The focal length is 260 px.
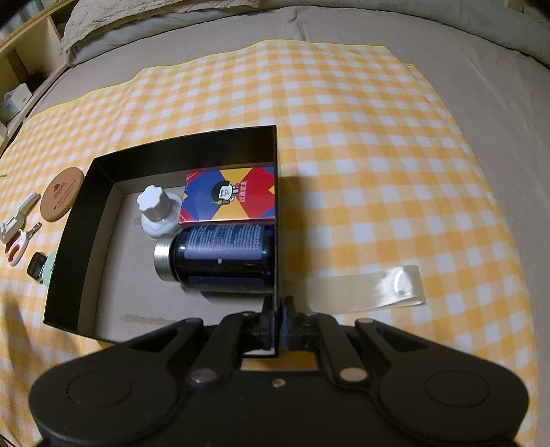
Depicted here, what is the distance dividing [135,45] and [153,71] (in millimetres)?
354

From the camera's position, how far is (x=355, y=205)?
235mm

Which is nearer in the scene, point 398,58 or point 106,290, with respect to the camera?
point 106,290

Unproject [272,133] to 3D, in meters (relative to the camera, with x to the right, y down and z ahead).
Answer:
(-0.006, -0.089, 0.203)

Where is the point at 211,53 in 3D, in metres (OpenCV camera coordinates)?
(-0.141, -0.386, 0.417)

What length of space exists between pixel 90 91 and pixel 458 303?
31.34 inches

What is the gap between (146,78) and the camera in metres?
0.378

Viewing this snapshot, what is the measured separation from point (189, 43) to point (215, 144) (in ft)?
1.652

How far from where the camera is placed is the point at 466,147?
0.868 ft

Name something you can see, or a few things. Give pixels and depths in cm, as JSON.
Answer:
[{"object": "ridged cap", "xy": [156, 210], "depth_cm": 21.6}, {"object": "colourful card box", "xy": [229, 194], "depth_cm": 22.6}, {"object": "black box", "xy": [83, 241], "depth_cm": 19.8}, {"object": "silver lid", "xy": [164, 258], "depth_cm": 17.7}]

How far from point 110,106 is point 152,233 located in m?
0.363

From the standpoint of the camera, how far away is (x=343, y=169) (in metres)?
0.254

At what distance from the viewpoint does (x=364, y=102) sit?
0.998ft

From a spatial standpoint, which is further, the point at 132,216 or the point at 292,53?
the point at 292,53

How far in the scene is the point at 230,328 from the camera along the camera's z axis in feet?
0.276

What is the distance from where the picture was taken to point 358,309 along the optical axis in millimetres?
193

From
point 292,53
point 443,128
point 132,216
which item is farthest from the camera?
point 292,53

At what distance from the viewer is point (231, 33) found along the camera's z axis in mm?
463
